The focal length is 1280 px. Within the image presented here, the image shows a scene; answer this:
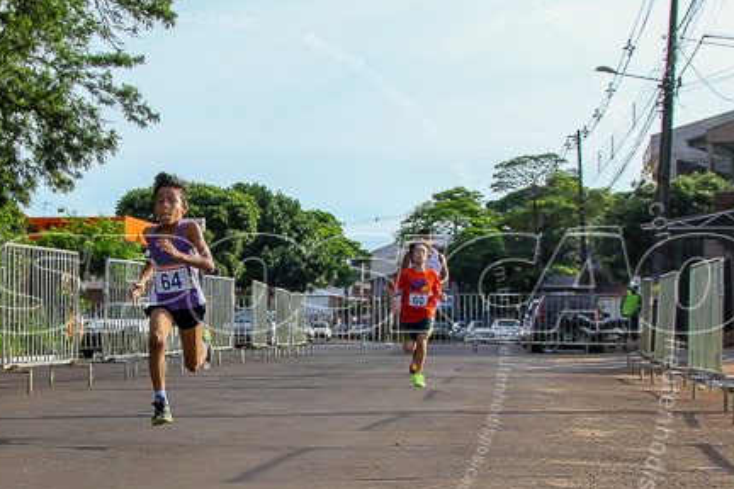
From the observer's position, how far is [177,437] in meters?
11.0

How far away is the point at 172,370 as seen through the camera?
2408 centimetres

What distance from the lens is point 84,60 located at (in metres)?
33.7

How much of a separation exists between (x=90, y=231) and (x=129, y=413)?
5769cm

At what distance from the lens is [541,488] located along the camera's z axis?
815cm

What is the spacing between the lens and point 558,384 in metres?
21.2

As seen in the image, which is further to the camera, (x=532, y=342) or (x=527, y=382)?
(x=532, y=342)

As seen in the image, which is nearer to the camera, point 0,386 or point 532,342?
point 0,386

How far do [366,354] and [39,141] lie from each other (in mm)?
11656

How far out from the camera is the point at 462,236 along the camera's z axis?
245 feet

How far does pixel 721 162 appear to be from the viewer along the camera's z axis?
59951 millimetres

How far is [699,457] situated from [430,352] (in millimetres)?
29390

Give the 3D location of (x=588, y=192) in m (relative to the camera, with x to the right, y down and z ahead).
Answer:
(11.29, -2.59, 68.82)

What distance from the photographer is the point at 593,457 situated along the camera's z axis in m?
10.1

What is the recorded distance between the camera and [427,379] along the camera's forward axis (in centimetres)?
2178

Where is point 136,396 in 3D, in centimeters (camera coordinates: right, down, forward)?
(-308, 204, 1694)

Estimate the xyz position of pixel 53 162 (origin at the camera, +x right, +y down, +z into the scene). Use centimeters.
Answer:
(-833, -222, 3360)

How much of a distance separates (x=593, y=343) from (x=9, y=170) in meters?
17.8

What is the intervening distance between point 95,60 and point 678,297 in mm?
18134

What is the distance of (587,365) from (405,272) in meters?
15.5
